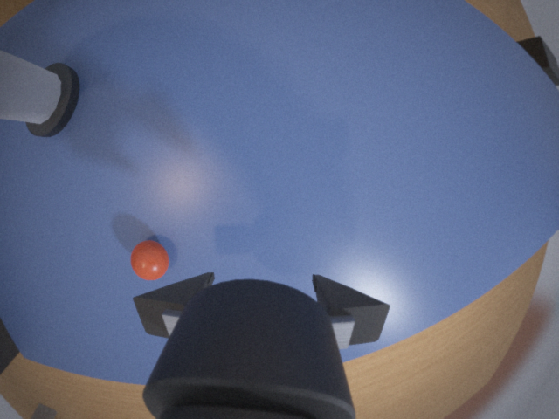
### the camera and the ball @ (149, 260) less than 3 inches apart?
nope

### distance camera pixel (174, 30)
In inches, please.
7 inches

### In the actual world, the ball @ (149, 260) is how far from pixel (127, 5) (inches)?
12 inches

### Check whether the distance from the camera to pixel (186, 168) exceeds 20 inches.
nope

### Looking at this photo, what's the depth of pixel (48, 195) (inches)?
7 inches

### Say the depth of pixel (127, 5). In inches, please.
6 inches

